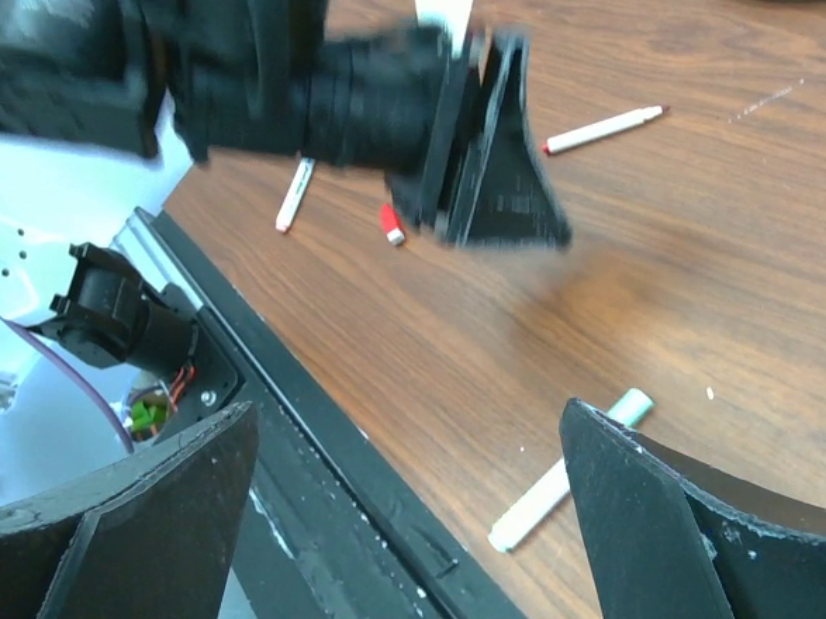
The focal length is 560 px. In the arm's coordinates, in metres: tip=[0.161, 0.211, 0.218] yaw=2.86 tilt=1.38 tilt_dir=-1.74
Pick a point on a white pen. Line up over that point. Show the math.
White pen: pixel (640, 116)
Going straight down, the gripper lands at: (602, 522)
Gap right in the image ≈ 0.072 m
Gap up in the image ≈ 0.265 m
Image right, in the arm's axes = (cos(yaw), sin(yaw)) = (cos(2.86), sin(2.86)) = (-0.961, 0.278)
Image up, in the arm's axes = (-sin(yaw), cos(yaw)) = (-0.278, -0.961)
Move = gap right · image right + gap up · image up = 0.072 · (-0.961, 0.278) + 0.265 · (-0.278, -0.961) = (-0.143, -0.235) m
Target = tip + move = (0.161, 0.211) + (-0.143, -0.235) = (0.018, -0.024) m
Length of the move = √((-0.143)² + (-0.235)²) = 0.275 m
Lined up before moving (within 0.02 m)? 0.275 ≥ 0.02, so no
